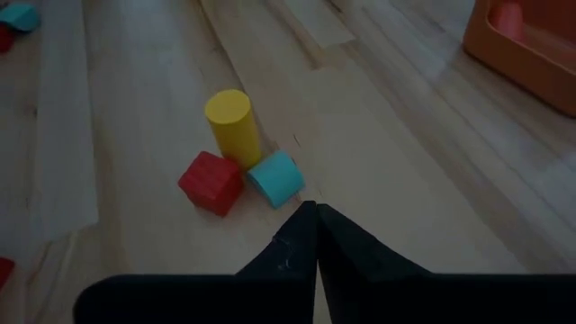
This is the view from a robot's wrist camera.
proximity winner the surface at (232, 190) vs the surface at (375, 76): surface at (232, 190)
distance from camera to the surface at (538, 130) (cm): 24.4
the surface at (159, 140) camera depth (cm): 25.1
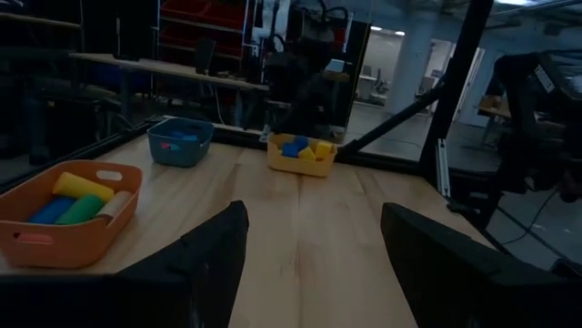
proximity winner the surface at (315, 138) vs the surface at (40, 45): surface at (315, 138)
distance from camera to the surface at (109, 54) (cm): 311.2
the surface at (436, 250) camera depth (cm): 7.5
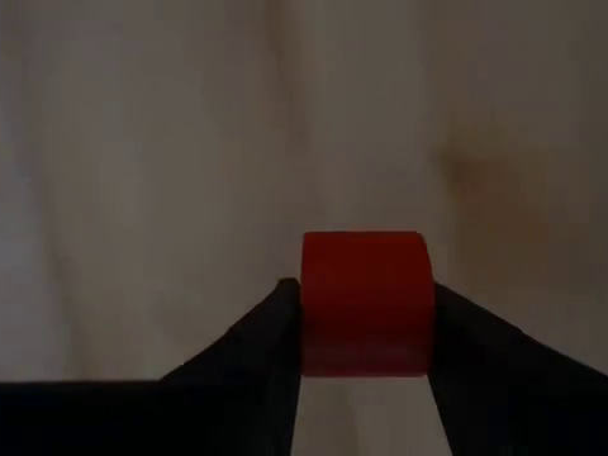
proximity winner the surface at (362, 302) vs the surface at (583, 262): surface at (362, 302)
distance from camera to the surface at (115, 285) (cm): 18.7
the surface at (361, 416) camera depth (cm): 16.1
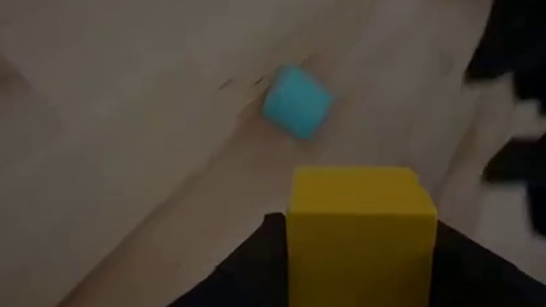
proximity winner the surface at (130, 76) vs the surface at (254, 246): surface at (254, 246)
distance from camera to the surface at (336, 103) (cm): 26.8
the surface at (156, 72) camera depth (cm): 20.7
